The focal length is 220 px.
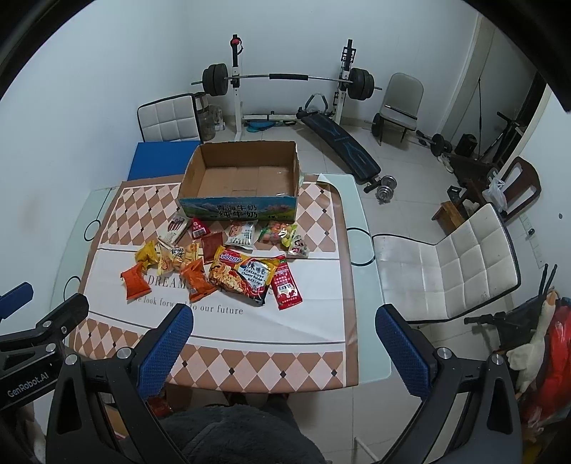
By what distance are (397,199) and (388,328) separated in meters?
1.891

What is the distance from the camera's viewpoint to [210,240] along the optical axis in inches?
24.00

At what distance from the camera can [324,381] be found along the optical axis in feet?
1.440

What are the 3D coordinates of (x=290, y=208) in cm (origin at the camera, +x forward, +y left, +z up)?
(59.2, -1.6, 9.1)

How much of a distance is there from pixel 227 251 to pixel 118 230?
1.477 ft

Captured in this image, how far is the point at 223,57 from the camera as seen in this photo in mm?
1469

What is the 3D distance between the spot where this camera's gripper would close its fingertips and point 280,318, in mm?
415

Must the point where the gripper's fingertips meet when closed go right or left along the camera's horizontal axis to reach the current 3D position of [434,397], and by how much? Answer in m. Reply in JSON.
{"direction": "right", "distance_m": 0.050}

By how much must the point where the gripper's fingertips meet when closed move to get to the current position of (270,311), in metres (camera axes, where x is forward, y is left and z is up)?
(0.394, 0.036, -0.133)

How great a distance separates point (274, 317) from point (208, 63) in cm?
224.7

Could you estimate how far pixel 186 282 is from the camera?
551 mm

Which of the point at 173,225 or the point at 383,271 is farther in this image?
the point at 383,271

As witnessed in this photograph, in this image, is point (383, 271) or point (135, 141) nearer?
point (383, 271)

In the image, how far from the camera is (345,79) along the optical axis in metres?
1.520

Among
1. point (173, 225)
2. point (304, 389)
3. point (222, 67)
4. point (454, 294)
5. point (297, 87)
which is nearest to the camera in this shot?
point (304, 389)

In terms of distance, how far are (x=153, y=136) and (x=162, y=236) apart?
3.187ft

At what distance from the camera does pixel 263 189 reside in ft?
2.328

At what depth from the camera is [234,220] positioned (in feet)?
2.128

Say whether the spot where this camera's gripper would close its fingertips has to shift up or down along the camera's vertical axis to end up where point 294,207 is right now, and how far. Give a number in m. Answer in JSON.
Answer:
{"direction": "up", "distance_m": 0.129}

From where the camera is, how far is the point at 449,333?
1106 millimetres

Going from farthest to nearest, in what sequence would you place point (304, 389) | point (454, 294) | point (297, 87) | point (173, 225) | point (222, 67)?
point (297, 87) → point (222, 67) → point (454, 294) → point (173, 225) → point (304, 389)

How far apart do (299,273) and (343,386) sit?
1.036 ft

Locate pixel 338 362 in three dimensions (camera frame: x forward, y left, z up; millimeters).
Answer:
(463, -130, -289)

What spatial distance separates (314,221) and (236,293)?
0.308 meters

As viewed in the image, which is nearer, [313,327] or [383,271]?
[313,327]

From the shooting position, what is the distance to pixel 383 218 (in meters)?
1.588

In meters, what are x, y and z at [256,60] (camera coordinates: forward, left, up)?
(1.557, 0.266, 1.731)
